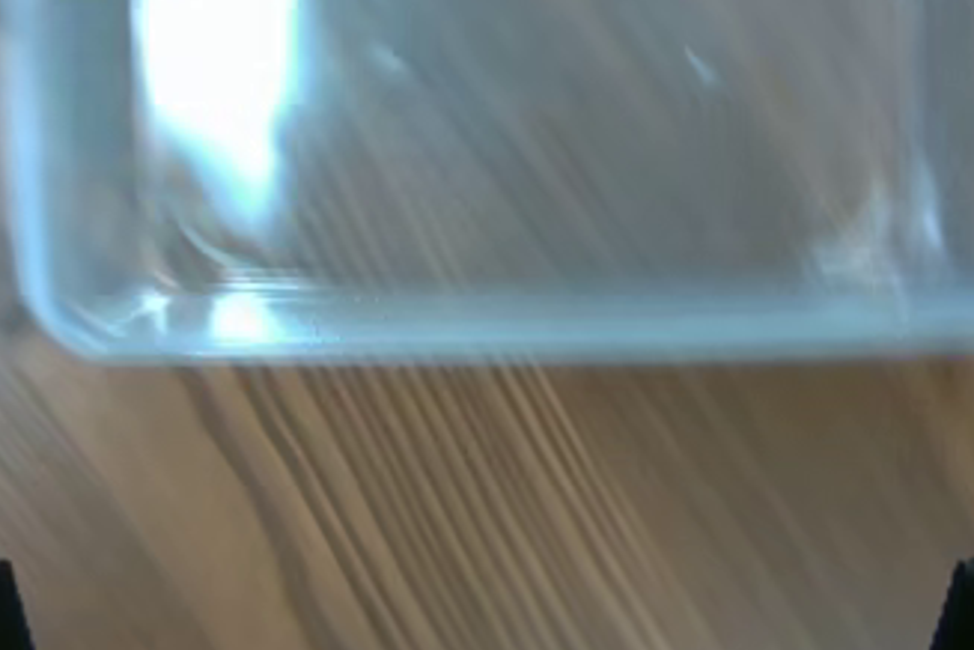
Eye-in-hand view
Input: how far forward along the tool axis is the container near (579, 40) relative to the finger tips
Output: Approximately 28.8 centimetres
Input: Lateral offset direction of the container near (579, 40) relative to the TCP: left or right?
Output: Right
